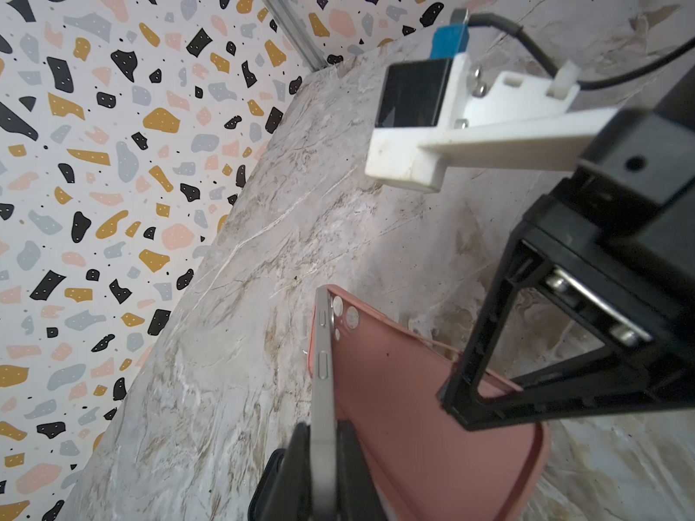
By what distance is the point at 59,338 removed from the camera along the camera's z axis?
479mm

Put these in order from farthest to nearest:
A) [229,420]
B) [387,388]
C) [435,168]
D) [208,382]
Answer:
[208,382]
[229,420]
[387,388]
[435,168]

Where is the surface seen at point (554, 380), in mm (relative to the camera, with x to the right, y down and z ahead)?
(77, 42, 117)

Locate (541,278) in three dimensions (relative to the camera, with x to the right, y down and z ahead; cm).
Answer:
(6.3, 0.6, 10.3)

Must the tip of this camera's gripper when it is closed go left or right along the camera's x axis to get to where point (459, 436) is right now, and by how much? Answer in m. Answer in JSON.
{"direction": "right", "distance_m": 0.059}

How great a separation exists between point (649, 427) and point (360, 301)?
16.9 centimetres

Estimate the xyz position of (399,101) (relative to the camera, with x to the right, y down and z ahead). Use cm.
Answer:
(2.1, -6.3, 13.1)

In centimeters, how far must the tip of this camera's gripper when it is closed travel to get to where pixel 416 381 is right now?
7.2

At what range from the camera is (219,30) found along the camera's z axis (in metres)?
0.579

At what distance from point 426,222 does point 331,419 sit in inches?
10.22

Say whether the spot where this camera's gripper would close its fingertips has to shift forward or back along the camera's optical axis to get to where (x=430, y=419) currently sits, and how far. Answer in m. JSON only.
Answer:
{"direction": "forward", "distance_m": 0.050}

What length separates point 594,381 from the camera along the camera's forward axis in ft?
0.344

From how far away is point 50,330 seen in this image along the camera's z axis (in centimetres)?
46.8

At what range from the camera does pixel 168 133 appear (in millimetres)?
548

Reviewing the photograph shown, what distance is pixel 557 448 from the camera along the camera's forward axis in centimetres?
18.8

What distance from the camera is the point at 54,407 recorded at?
0.486m

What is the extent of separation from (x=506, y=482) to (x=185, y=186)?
2.145 ft

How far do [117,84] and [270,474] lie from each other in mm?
617

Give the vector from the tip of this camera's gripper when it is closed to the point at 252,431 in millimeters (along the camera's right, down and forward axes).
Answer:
(-102, 131, 232)

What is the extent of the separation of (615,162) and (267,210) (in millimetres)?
502

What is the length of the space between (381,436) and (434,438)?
0.105ft

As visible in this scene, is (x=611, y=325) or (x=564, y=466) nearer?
(x=611, y=325)

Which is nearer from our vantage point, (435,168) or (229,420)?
(435,168)

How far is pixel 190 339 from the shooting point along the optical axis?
0.489 metres

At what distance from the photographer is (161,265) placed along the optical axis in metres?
0.576

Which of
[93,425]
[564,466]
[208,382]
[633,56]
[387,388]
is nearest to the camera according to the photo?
[387,388]
